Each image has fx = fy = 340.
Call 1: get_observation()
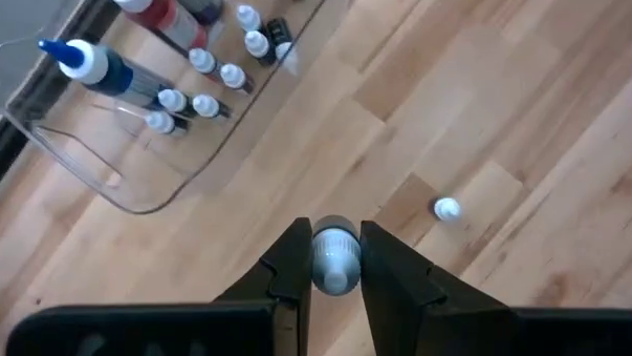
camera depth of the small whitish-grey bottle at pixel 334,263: 3.6 inches
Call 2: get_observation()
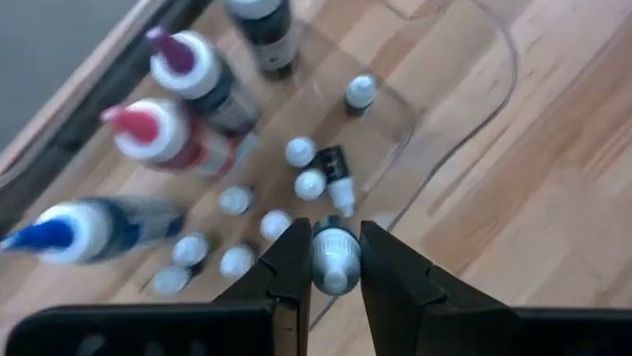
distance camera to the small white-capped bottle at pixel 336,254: 3.6 inches
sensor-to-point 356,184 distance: 9.7 inches
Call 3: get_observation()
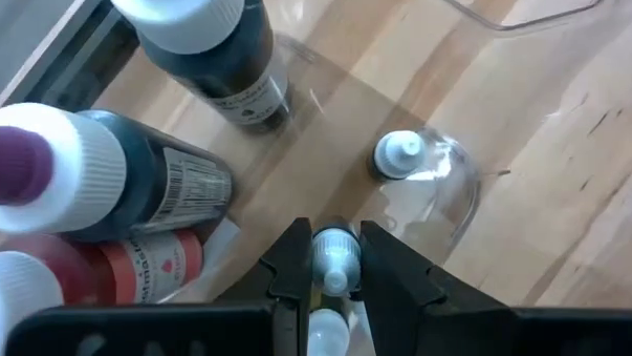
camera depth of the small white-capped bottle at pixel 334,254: 3.6 inches
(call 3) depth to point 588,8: 6.5 inches
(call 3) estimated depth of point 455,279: 2.7 inches
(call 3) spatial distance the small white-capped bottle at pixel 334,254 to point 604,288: 5.8 inches
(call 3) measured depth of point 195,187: 4.9 inches
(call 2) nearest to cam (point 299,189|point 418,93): Point 299,189
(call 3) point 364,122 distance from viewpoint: 6.6 inches
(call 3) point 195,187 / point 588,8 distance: 7.9 inches
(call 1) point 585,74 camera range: 11.1 inches
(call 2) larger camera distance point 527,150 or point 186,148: Point 527,150
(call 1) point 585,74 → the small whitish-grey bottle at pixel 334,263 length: 12.2 inches
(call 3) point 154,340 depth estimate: 1.4 inches
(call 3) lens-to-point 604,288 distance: 6.1 inches
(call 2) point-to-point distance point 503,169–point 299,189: 5.9 inches
